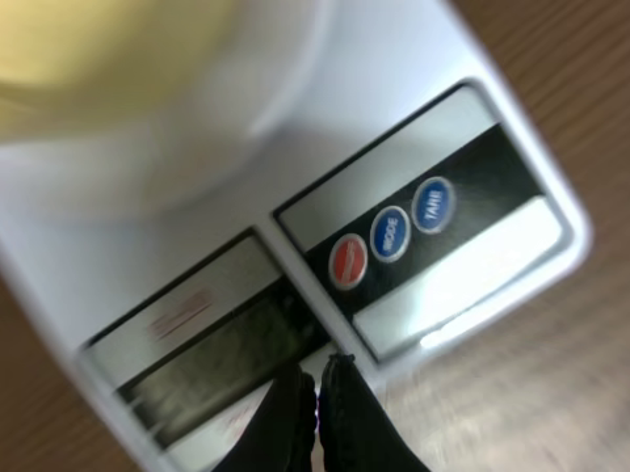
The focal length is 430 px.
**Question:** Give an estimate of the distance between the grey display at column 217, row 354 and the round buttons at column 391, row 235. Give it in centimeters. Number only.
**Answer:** 6.3

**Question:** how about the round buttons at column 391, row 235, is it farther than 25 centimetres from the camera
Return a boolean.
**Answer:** false

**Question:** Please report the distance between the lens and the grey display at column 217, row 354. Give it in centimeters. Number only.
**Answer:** 12.8

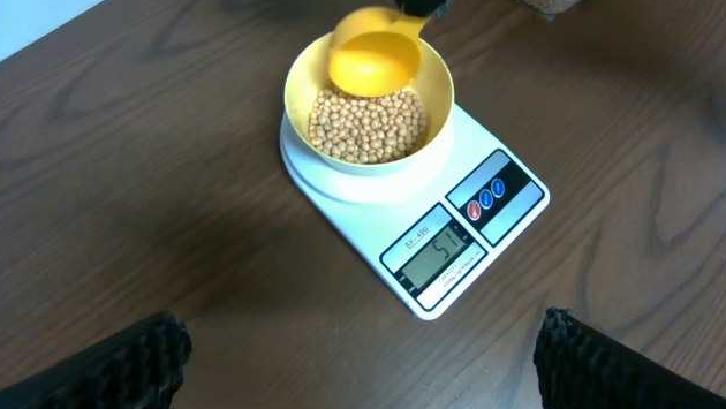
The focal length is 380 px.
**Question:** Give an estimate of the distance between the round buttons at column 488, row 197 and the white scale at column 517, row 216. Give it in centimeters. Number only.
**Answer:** 2.8

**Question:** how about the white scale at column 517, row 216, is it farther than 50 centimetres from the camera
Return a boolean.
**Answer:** false

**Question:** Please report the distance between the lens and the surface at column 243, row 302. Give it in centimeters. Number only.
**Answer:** 29.0

